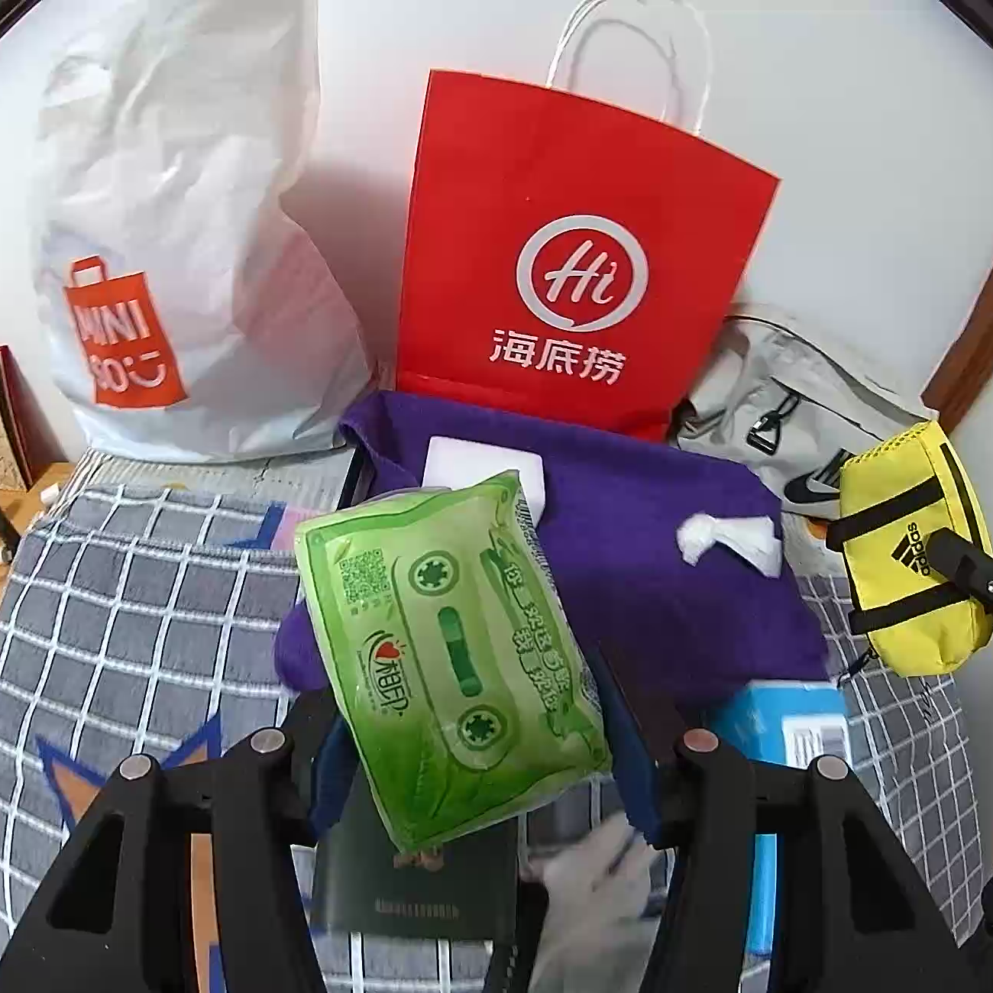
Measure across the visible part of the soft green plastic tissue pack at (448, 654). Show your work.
Physical size ~ 4.9 cm
Opposite edges: (336, 696), (563, 613)
Apparent size = sqrt((563 - 336)**2 + (696 - 613)**2) = 242 px
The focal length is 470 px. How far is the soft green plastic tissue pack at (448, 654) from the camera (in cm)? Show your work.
Distance = focal length * physical size / apparent size = 470 * 4.9 / 242 = 9.5 cm
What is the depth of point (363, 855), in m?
0.140
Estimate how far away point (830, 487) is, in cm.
36.8
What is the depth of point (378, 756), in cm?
8.0
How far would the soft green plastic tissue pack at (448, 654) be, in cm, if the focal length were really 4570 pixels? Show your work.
Distance = focal length * physical size / apparent size = 4570 * 4.9 / 242 = 92.5 cm
